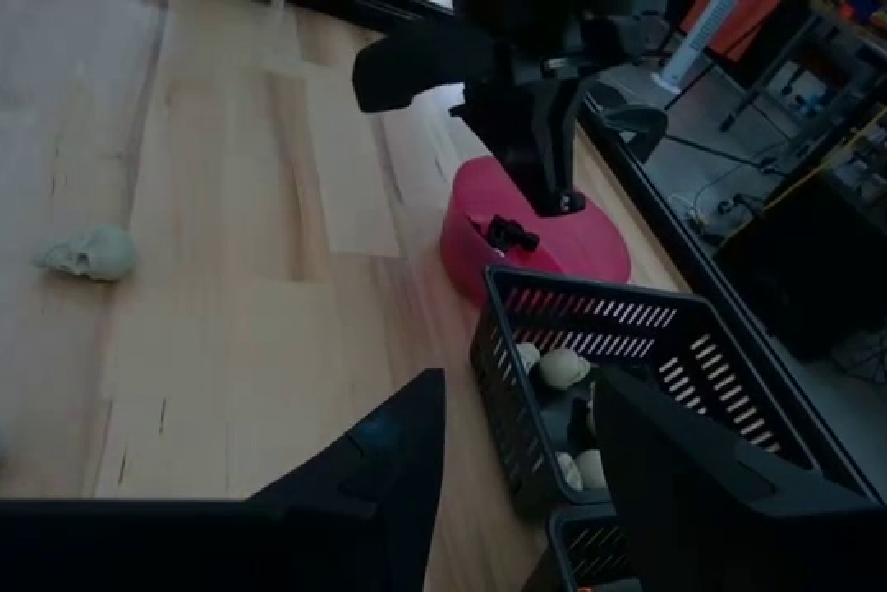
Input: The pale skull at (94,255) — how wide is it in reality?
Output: around 1.8 centimetres
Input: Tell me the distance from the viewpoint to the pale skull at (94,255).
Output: around 20.8 centimetres
